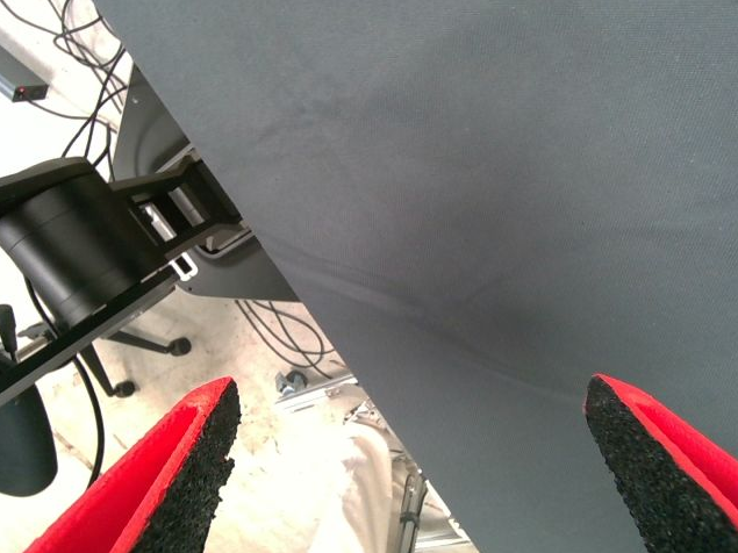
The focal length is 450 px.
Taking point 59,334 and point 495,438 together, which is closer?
point 495,438

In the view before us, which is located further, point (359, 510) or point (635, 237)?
point (359, 510)

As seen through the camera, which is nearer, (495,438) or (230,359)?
(495,438)

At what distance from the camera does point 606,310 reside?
20.9 cm

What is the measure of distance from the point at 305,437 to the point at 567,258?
5.041 ft

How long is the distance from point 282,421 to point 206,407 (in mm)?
1601

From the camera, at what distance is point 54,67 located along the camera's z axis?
1.24 m

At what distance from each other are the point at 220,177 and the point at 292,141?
1.75 inches

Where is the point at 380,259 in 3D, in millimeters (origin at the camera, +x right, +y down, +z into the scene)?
(6, -8, 225)

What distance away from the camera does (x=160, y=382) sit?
5.465 ft

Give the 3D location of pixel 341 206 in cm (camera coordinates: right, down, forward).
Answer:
(-1.3, -3.4, 21.8)

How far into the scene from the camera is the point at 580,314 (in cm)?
21.2

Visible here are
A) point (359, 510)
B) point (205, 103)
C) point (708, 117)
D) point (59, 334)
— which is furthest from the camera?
point (359, 510)

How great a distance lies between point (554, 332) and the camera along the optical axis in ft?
0.72

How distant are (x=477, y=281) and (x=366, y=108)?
95 millimetres

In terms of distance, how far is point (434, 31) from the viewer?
177 millimetres

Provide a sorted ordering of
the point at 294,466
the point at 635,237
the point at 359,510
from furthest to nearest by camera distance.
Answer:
1. the point at 294,466
2. the point at 359,510
3. the point at 635,237

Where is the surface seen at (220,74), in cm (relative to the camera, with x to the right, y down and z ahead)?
(-6.8, -9.2, 20.5)

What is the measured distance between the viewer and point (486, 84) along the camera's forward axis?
7.11 inches

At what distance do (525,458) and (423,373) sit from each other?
80 millimetres

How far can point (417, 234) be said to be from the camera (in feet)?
0.71

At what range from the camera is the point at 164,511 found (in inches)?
2.54

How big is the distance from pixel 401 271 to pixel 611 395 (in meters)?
0.14
